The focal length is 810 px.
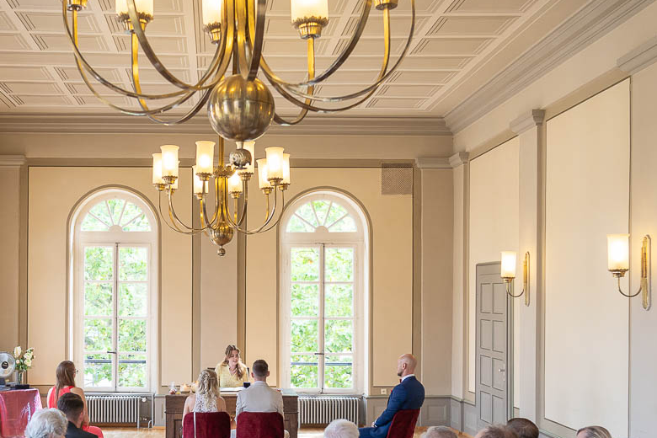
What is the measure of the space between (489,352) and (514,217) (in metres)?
1.75

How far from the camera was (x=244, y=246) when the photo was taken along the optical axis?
11313 mm

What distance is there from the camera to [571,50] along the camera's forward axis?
26.7ft

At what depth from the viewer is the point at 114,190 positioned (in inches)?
444

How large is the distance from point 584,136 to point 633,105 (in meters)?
0.93

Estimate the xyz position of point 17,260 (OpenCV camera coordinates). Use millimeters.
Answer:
(-4320, 564, 10868)

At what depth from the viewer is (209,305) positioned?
11.2 meters

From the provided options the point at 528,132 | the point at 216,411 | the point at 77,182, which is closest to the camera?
the point at 216,411

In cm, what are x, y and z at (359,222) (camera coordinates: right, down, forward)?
(42, 7, 1187)

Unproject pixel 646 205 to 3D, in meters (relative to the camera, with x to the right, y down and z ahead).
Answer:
(2.42, -0.09, 6.68)

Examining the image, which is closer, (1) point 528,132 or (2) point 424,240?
(1) point 528,132

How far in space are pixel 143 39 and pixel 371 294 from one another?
362 inches

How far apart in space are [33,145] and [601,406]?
8.04m

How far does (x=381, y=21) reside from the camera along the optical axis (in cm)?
764

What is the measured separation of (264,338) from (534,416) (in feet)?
13.4

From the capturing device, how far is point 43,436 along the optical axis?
12.4 ft

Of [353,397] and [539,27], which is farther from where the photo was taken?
[353,397]

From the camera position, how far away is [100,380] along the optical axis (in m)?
11.1

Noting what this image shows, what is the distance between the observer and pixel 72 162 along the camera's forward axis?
11166 mm

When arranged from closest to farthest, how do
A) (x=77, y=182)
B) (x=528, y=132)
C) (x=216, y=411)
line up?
1. (x=216, y=411)
2. (x=528, y=132)
3. (x=77, y=182)

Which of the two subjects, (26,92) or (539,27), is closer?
(539,27)

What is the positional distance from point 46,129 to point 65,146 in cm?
36

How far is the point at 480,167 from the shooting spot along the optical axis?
423 inches
